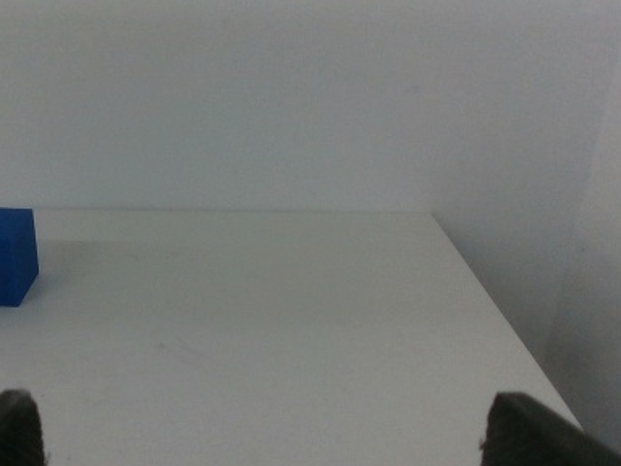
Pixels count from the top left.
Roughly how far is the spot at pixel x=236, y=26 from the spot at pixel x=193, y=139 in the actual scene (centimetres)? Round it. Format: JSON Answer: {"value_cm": 10}
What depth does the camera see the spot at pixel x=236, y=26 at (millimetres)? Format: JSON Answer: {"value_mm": 596}
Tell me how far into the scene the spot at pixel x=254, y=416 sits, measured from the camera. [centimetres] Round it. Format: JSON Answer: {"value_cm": 39}
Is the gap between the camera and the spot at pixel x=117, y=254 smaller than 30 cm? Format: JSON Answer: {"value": false}
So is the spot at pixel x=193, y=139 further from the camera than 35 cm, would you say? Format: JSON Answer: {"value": true}
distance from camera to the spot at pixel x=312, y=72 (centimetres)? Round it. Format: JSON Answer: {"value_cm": 62}
